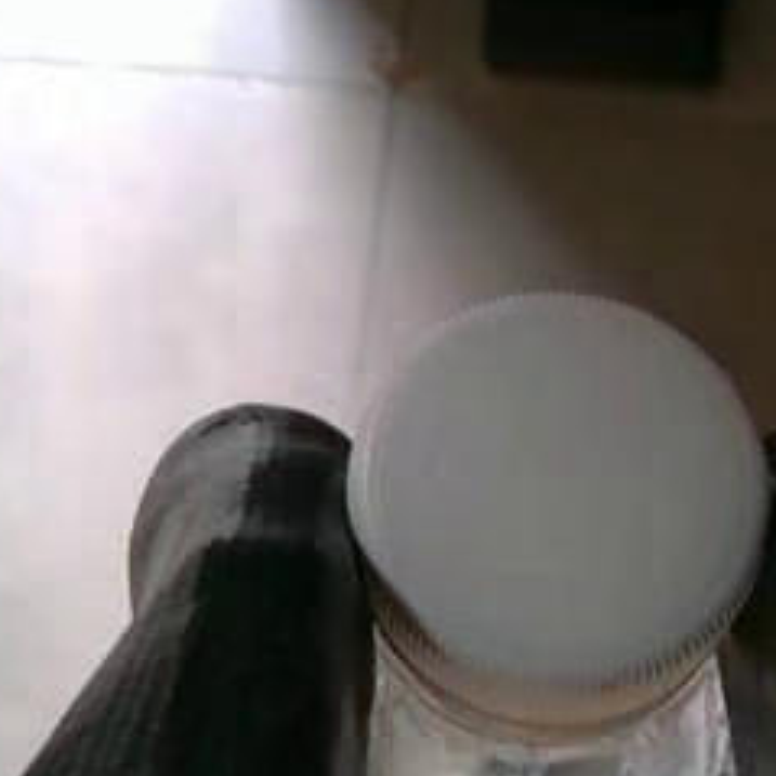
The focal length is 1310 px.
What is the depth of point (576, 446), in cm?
8.7
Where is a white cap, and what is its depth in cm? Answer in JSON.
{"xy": [556, 465], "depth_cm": 8.6}
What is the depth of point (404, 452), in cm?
8.7
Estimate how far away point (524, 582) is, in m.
0.084
